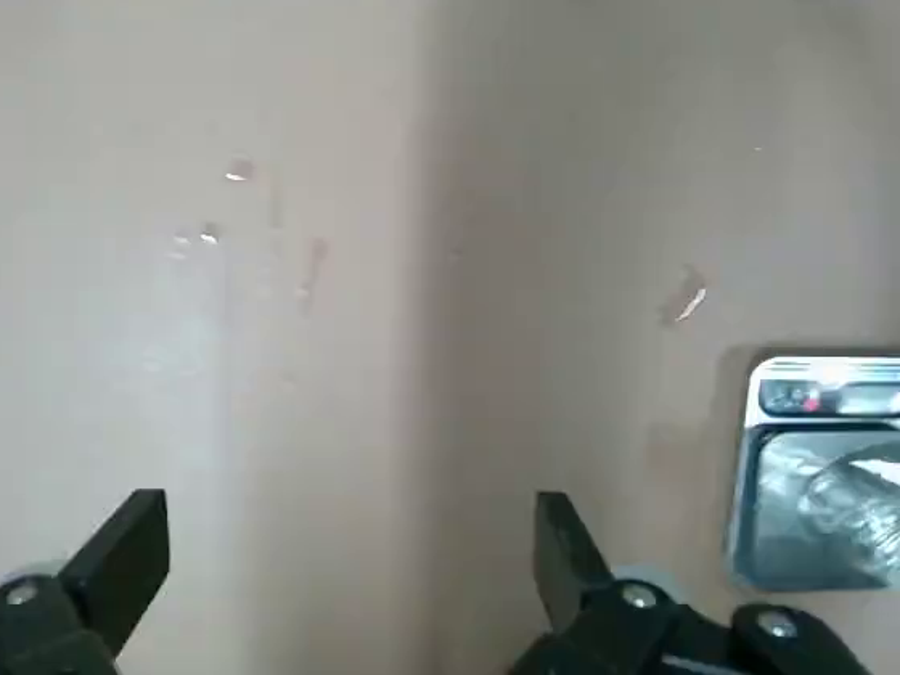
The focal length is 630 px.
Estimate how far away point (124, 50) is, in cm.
45.7
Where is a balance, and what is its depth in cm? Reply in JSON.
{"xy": [820, 466], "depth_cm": 51.2}
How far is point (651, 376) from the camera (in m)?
0.518
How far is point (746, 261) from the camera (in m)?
0.506
